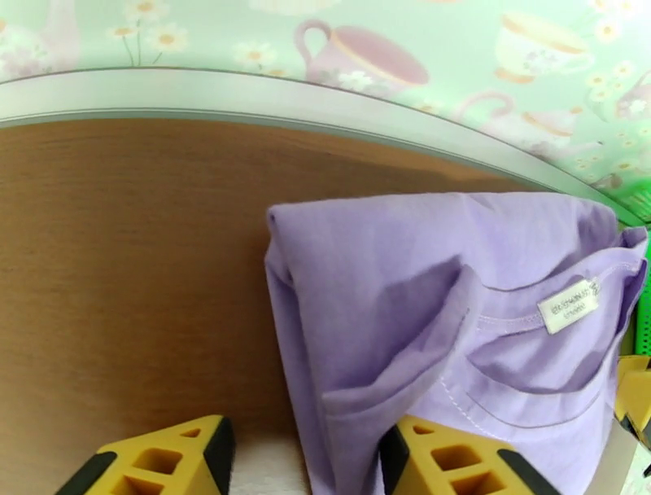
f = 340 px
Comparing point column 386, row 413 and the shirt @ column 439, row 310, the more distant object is the shirt @ column 439, row 310.
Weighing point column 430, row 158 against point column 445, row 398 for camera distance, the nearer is point column 445, row 398.
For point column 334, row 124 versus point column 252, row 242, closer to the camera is point column 252, row 242.
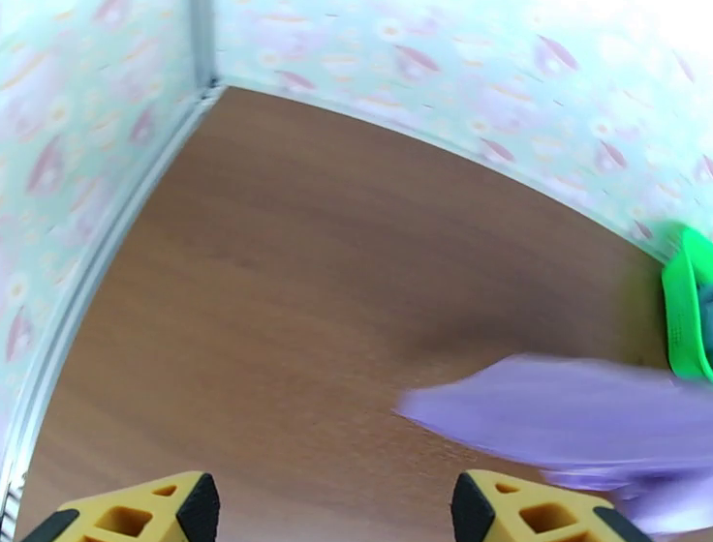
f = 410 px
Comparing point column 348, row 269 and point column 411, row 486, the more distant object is point column 348, row 269.
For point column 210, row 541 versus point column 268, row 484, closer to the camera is point column 210, row 541.
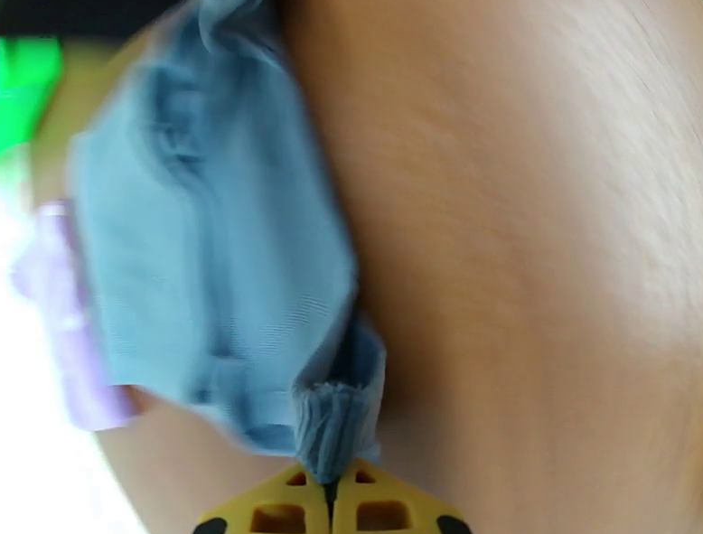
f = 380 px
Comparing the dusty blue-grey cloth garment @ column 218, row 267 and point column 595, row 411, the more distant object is the dusty blue-grey cloth garment @ column 218, row 267.
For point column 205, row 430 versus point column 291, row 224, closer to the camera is point column 291, row 224.
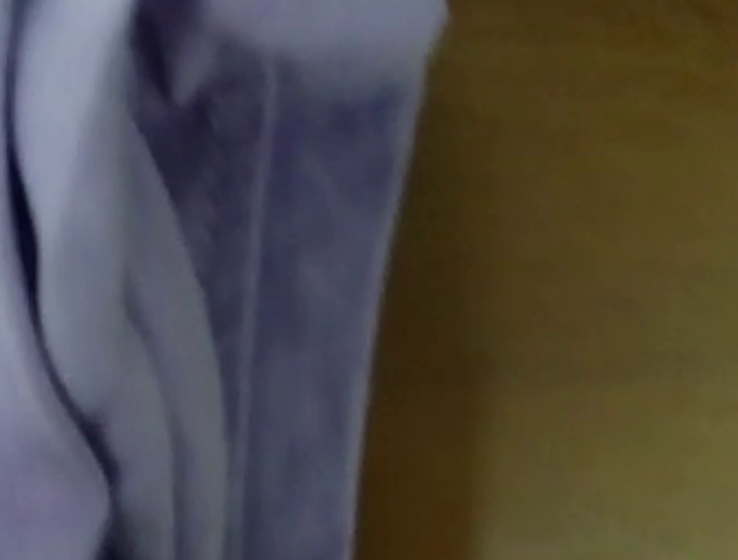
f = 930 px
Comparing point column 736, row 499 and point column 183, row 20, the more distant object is point column 736, row 499.
